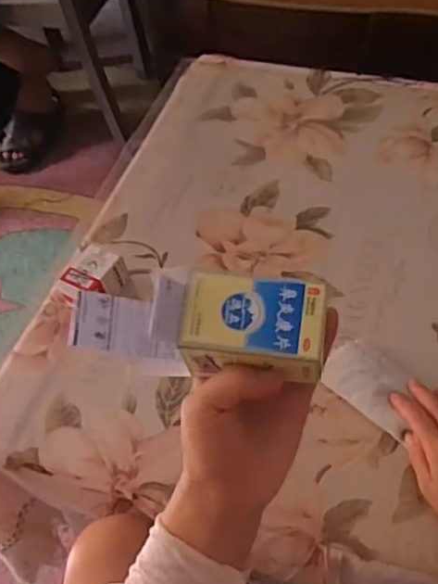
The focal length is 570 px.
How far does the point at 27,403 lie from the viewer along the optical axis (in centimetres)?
65.2

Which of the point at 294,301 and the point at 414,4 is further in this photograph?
the point at 414,4

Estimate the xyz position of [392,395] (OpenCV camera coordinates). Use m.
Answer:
(0.179, 0.107, 0.571)

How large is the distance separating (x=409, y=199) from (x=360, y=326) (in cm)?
21.6

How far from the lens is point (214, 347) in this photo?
317mm

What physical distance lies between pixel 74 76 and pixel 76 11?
61.7cm

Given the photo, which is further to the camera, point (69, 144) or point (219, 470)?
point (69, 144)

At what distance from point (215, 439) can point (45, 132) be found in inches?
60.17

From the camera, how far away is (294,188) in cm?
80.4

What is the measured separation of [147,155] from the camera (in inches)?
35.05

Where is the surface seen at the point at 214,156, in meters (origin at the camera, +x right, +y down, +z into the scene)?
(-0.003, -0.193, 0.864)

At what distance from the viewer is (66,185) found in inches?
63.64

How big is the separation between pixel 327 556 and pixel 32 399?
14.21 inches

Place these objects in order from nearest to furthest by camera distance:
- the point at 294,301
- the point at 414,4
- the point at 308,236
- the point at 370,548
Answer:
1. the point at 294,301
2. the point at 370,548
3. the point at 308,236
4. the point at 414,4

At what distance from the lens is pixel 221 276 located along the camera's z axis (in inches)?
12.79

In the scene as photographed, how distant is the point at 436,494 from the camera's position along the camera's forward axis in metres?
0.492

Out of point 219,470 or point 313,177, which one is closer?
point 219,470

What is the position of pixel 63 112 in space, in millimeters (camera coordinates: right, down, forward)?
(-424, -491, 1730)

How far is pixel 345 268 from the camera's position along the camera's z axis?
0.703 metres

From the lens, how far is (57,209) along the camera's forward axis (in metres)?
1.557

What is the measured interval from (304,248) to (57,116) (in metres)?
1.195

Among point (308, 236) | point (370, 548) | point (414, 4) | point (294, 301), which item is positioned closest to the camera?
point (294, 301)

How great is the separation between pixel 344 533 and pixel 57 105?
4.957 feet
